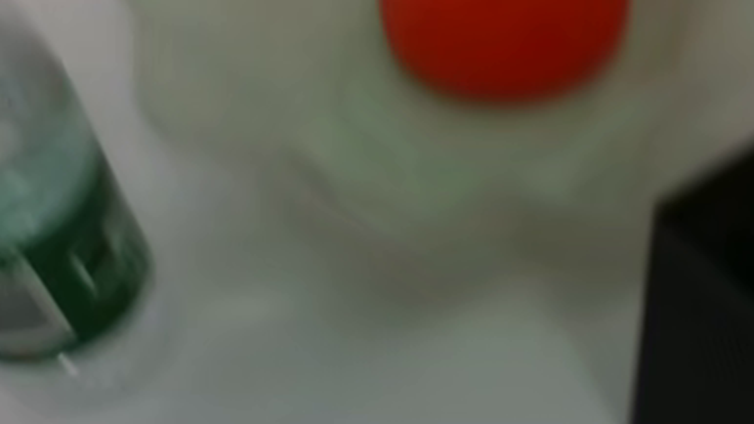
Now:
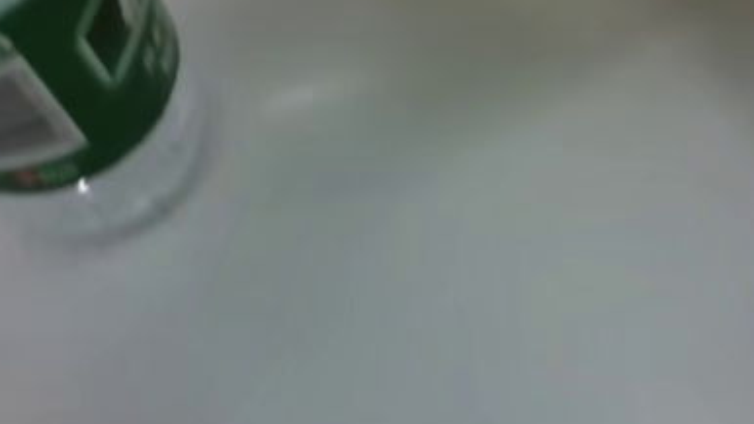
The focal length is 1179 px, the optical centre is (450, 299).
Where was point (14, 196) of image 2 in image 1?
[13, 369]
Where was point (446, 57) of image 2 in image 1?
[356, 288]
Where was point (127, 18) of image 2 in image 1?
[115, 249]
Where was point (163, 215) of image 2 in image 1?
[125, 393]
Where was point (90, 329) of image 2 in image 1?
out of view
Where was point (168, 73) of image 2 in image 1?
[139, 286]
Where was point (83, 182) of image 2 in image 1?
[67, 360]
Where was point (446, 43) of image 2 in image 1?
[357, 278]
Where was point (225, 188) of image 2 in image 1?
[176, 375]
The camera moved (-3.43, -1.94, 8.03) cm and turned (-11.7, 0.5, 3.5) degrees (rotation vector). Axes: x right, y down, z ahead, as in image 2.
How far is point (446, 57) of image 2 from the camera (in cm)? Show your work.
Match in image 1: (356, 288)
Lens distortion: small
Corrected for the turn = (356, 288) rotated by (11.7, -0.5, -3.5) degrees = (335, 50)
Disparity in x = 335 - 446 = -111 px
Pixels from centre = 335 - 450 = -115 px
Depth = (focal length * move right - pixels from centre * move ahead) / disparity = (1179 * (-3.43) - (-115) * 8.03) / (-111) = (-4043.97 - (-923.45)) / (-111) = -3120.52 / (-111) = 28.1 cm
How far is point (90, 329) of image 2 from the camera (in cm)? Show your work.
Match in image 1: out of view, so can't triangulate
Depth by eye ≈ 26.5 cm
